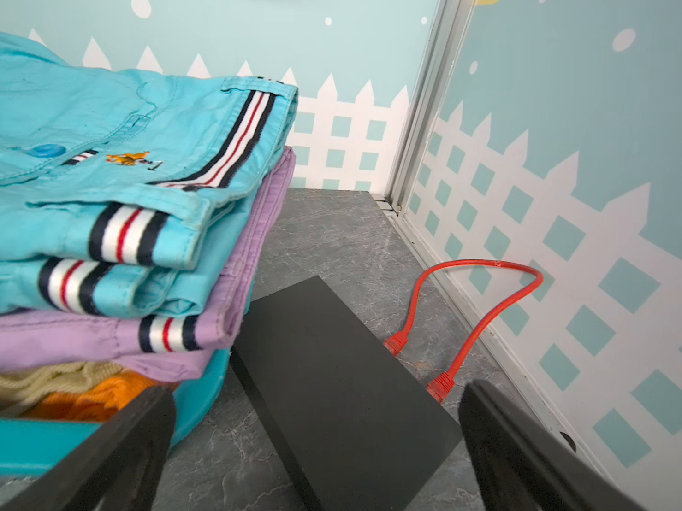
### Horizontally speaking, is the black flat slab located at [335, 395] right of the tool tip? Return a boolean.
True

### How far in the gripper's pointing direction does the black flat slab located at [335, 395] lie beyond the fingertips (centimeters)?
7.8

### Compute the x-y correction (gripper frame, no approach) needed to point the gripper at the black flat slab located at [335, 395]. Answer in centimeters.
right 1.1 / down 9.4

